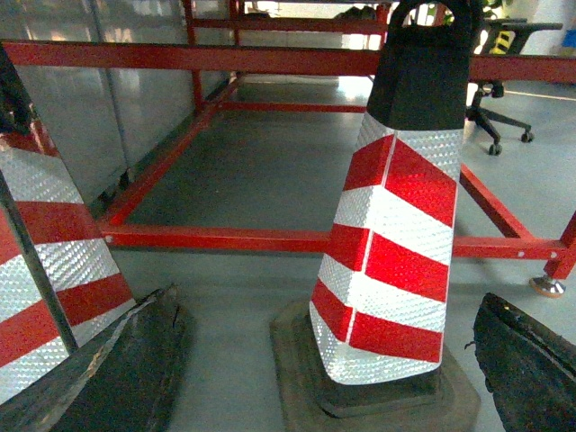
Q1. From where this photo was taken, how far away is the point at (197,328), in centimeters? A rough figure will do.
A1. 81 centimeters

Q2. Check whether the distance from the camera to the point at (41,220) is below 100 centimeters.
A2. yes

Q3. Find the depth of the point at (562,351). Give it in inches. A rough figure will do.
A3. 3 inches

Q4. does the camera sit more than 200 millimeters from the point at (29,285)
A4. yes

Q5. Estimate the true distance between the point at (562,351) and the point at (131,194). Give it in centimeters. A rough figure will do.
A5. 112 centimeters

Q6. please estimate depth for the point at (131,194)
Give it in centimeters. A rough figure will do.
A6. 105 centimeters

